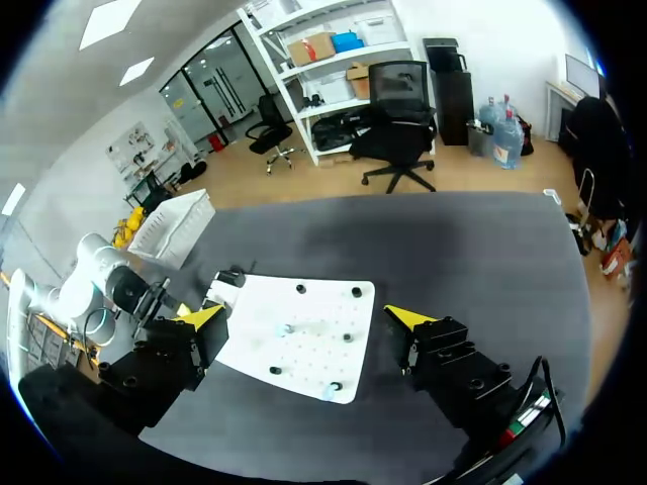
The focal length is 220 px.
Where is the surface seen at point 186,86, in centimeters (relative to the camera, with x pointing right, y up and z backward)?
(-263.3, 315.0, -310.7)

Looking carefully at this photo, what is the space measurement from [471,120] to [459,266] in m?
1.911

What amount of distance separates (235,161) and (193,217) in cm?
306.9

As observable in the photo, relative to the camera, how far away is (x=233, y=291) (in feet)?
1.144

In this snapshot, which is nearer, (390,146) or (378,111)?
(390,146)

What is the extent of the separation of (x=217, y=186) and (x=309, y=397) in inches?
117.85

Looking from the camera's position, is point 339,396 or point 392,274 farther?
point 392,274

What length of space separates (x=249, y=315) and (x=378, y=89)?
5.116 ft

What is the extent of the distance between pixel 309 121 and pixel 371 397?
218.2cm

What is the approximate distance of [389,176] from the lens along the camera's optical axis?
157.6 cm

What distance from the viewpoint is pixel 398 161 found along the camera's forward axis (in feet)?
3.578

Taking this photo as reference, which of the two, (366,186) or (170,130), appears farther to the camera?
(170,130)

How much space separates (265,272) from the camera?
1.186 feet

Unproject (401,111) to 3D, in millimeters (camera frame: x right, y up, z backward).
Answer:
(643, 884, -1243)

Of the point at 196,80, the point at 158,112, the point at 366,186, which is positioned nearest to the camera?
the point at 366,186

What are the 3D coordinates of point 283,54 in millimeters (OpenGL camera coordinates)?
(-268, 1741, -1487)

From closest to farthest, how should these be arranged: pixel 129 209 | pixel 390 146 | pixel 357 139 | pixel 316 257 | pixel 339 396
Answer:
pixel 339 396
pixel 316 257
pixel 390 146
pixel 357 139
pixel 129 209

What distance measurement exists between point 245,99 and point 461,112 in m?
3.595

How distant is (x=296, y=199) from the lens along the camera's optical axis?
179.1 cm

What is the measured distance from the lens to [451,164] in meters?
1.403

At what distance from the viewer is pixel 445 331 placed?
6.7 centimetres

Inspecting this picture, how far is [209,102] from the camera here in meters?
3.427

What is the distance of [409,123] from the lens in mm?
1281
